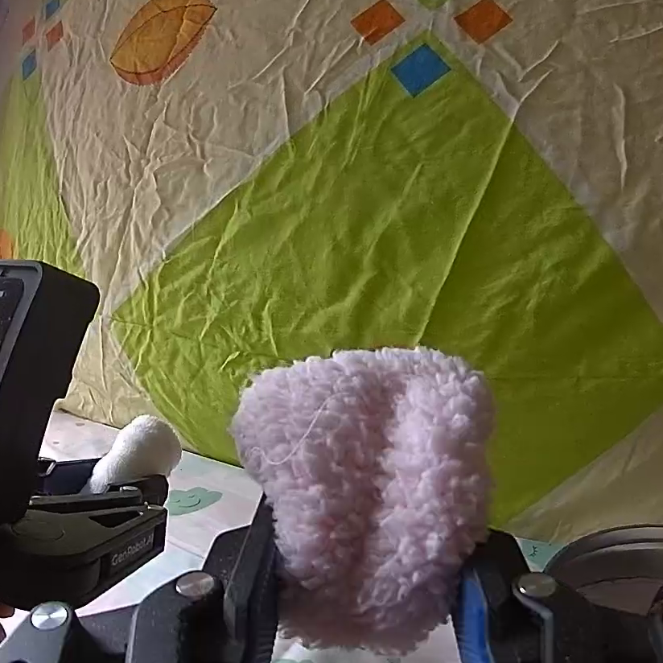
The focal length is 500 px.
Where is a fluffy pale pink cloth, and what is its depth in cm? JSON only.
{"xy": [362, 446], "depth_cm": 10.5}
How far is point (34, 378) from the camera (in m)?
0.12
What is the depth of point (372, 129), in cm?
36.8
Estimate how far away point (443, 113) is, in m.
0.35
